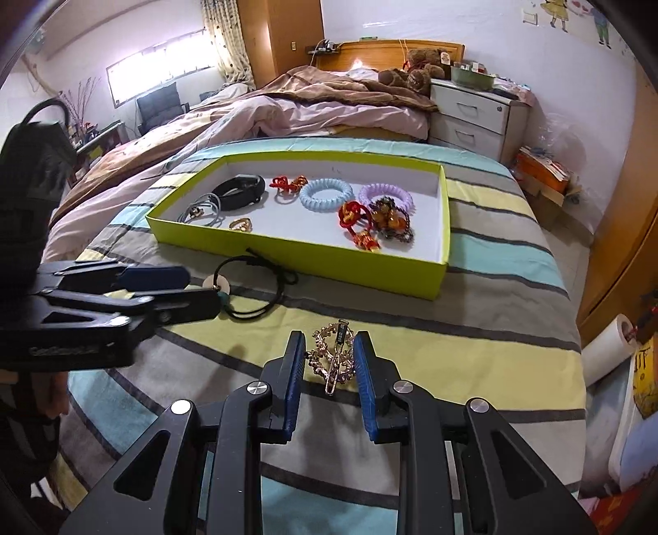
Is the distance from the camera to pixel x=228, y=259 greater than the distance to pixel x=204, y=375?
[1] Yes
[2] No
[1]
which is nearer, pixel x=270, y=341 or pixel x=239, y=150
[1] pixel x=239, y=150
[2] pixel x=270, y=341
[2]
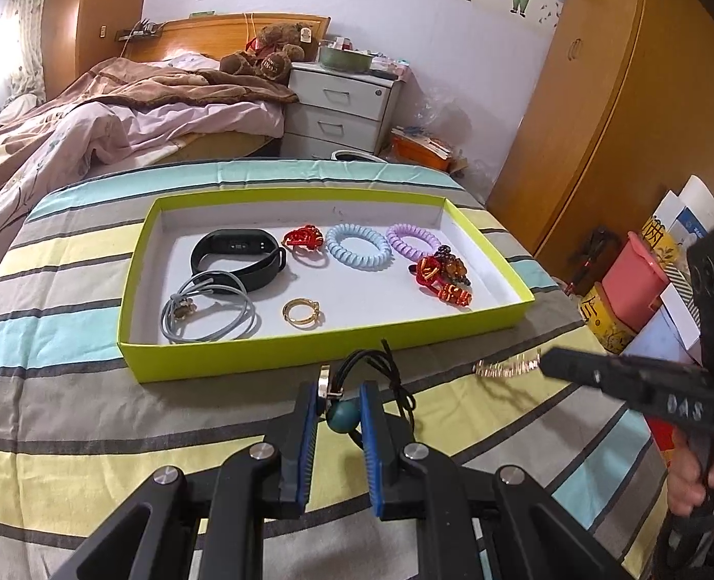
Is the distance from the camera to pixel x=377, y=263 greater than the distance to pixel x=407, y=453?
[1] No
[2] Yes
[2]
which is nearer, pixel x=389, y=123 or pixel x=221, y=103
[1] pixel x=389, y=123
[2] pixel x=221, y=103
[2]
